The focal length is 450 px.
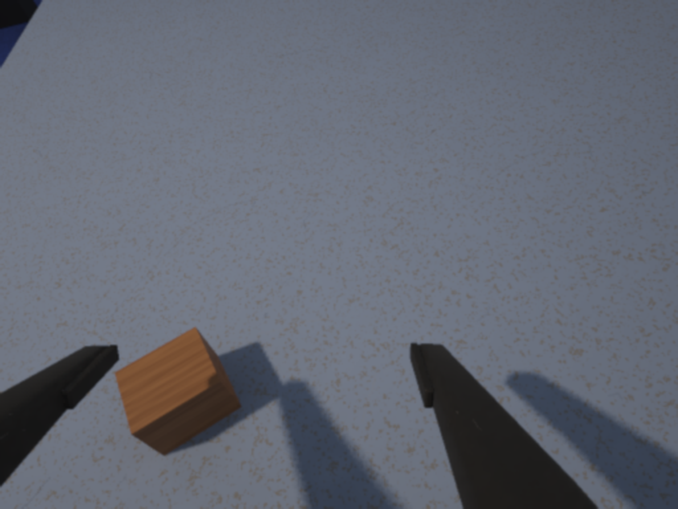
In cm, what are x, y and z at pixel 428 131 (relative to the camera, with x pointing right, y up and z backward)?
(4.5, 6.2, -22.6)

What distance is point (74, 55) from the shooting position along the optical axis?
363 millimetres

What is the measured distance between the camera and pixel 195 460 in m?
0.138

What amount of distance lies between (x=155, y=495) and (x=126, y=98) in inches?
10.14

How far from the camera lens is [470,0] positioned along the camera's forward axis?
314mm

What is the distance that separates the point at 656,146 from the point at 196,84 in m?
0.263

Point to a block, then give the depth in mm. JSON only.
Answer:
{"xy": [175, 393], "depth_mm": 132}

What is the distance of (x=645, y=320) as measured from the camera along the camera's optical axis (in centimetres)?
14.5

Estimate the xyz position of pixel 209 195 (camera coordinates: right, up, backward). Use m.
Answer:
(-0.064, 0.029, -0.220)

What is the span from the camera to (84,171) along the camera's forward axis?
251mm

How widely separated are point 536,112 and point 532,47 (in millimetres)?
66

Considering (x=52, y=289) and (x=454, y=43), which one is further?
(x=454, y=43)

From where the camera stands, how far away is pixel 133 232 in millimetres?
212

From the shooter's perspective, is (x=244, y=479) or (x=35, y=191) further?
(x=35, y=191)

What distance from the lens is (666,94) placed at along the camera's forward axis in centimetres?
21.5

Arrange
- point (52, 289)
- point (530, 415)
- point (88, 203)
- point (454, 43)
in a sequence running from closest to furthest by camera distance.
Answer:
point (530, 415) < point (52, 289) < point (88, 203) < point (454, 43)

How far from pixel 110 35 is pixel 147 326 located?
0.318 m

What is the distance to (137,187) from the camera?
0.768ft
